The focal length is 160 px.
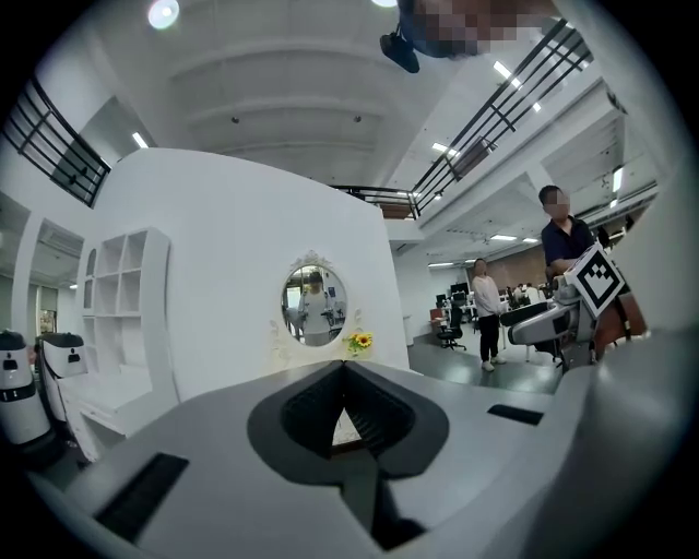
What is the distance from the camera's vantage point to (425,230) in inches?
136.59

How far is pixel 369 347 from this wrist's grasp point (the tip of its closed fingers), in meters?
0.971

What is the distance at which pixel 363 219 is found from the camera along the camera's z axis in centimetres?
137.5

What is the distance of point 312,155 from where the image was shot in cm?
414.2

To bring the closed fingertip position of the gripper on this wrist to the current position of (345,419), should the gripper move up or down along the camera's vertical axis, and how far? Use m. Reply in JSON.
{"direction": "down", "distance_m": 0.615}

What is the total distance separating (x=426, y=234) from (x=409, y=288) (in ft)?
5.036

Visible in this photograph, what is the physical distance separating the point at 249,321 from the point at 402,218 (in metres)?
3.668

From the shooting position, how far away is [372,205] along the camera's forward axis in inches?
57.01

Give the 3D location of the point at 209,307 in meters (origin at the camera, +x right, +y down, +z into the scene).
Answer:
(-1.000, 0.201, 0.973)

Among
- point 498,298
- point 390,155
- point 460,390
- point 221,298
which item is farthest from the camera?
point 390,155

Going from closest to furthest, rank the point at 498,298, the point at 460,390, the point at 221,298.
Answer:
1. the point at 460,390
2. the point at 221,298
3. the point at 498,298

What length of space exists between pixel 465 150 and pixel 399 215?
2.030m

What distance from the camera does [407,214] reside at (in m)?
3.648

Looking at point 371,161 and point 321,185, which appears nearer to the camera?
point 321,185

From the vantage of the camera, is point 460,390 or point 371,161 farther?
point 371,161

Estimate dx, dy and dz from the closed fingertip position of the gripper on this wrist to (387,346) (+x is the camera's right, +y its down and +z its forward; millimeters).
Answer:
(288, 452, 1055)

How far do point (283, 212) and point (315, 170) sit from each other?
4583mm

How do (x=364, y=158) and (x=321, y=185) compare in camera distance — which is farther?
(x=364, y=158)

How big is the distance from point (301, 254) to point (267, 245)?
0.299 meters

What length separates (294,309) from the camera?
42.54 inches

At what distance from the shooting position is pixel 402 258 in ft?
14.563

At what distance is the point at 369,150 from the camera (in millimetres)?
4163

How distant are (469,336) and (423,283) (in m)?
2.010

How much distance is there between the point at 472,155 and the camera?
219.6 cm

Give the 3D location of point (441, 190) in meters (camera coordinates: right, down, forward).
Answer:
(2.054, -1.951, 3.051)

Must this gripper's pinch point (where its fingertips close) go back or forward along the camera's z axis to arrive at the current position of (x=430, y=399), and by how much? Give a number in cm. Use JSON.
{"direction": "back", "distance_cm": 5.2}

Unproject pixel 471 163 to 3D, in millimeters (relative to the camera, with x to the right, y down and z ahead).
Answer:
(2312, -2185, 2260)
